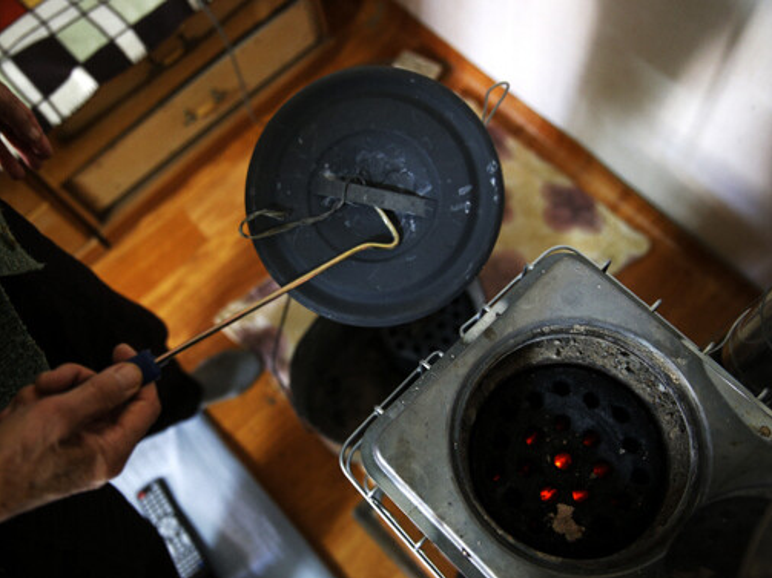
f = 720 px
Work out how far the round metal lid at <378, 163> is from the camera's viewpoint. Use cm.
~66.9 cm.
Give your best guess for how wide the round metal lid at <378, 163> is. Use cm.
~23.5 cm.
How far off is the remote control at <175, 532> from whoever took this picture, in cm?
~110.1 cm.
